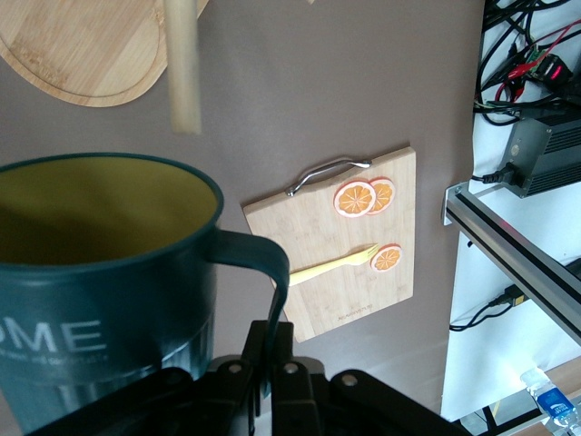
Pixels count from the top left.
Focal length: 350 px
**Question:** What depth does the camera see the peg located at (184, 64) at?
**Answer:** 0.103 m

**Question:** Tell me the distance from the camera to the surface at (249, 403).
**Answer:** 0.117 m

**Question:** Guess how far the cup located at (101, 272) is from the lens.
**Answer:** 0.085 m

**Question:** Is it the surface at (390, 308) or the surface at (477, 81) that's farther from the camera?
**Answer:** the surface at (390, 308)

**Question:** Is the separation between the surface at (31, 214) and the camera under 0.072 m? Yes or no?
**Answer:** no

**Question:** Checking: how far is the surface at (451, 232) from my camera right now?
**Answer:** 0.615 m

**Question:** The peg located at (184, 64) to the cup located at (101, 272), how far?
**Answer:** 0.063 m

